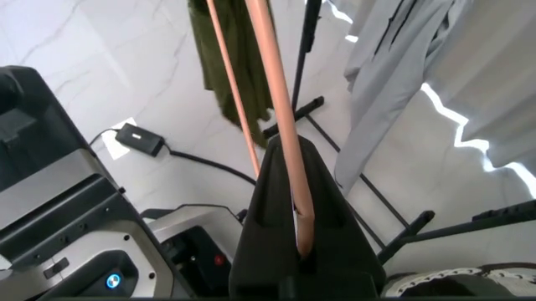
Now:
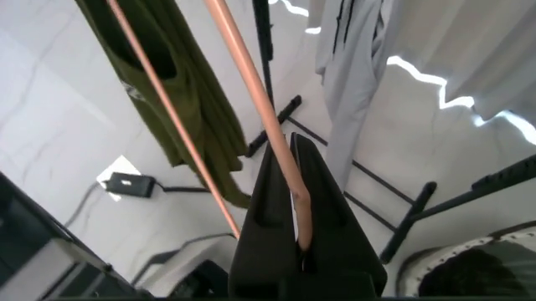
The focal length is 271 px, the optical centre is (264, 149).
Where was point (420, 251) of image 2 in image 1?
[401, 273]
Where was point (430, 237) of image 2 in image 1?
[414, 263]
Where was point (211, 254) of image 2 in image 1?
[204, 221]
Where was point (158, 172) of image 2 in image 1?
[168, 135]
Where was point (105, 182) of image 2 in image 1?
[116, 131]
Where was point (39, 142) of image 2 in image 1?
[62, 77]
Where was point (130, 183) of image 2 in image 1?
[140, 138]
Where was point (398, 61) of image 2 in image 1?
[426, 88]
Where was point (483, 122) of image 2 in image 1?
[493, 168]
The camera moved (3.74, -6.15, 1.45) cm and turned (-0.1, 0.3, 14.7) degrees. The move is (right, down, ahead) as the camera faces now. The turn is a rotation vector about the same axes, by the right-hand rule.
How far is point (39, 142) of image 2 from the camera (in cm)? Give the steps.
Match in image 1: (62, 77)
Lens distortion: small
Without the rotation = (62, 77) rotated by (0.1, -0.3, -14.7) degrees = (48, 130)
Shift in y = 130 - 142 = -12 px
Pixels from centre = 130 - 149 = -19 px
Depth = (focal length * move down - pixels from centre * move ahead) / shift = (271 * (-6.15) - (-19) * 1.45) / (-12) = (-1666.65 - (-27.55)) / (-12) = -1639.1 / (-12) = 136.6 cm
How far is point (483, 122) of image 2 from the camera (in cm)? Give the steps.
Match in image 1: (493, 168)
Lens distortion: too large to triangulate
Depth by eye: about 124.9 cm
